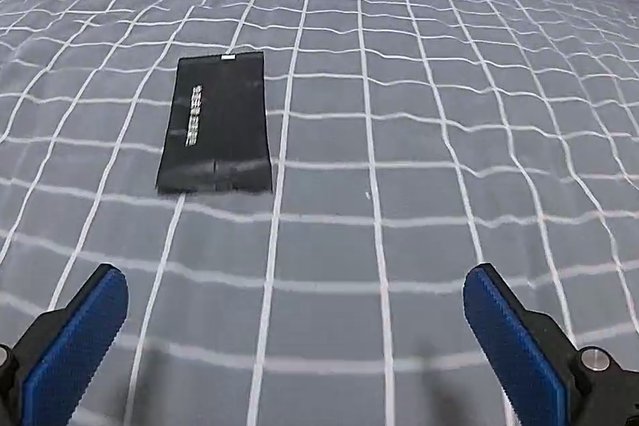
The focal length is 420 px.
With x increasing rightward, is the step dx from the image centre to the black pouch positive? No.
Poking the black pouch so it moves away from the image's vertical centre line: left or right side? Right.
